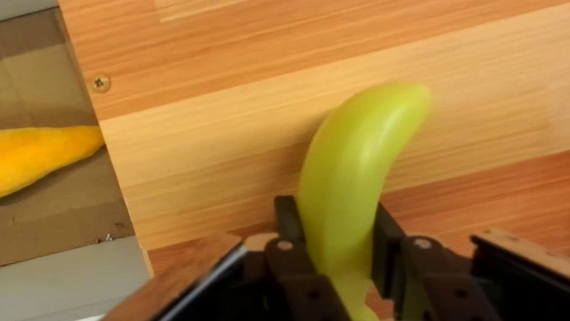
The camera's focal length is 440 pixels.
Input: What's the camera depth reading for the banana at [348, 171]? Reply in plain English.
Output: Close to 14.5 cm.
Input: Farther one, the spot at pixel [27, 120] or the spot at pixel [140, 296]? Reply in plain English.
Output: The spot at pixel [27, 120], by depth.
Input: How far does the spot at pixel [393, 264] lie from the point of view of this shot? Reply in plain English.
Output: Its depth is about 13.8 cm.
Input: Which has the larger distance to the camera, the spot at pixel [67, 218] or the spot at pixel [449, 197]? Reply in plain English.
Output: The spot at pixel [67, 218], by depth.
